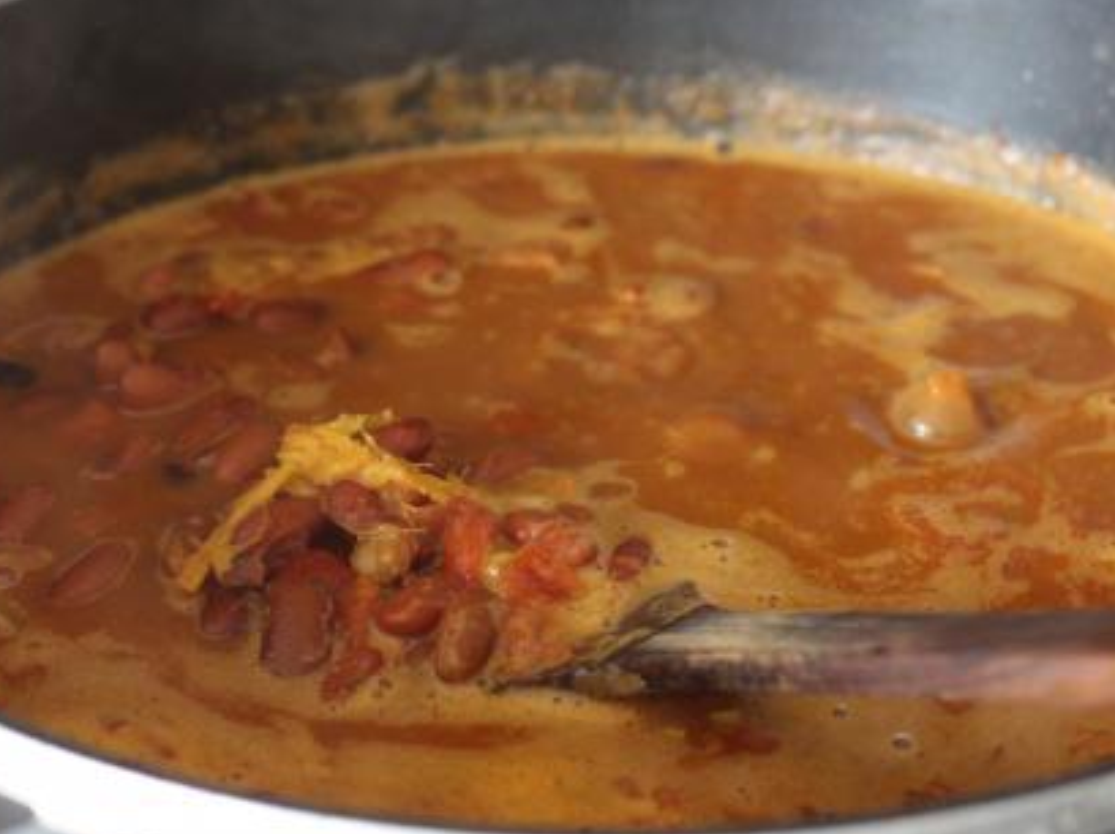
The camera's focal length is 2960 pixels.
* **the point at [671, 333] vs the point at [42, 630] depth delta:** 0.076 m
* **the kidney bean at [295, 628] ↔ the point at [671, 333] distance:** 0.114 m
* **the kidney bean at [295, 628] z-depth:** 0.450 m
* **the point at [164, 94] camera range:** 0.577 m
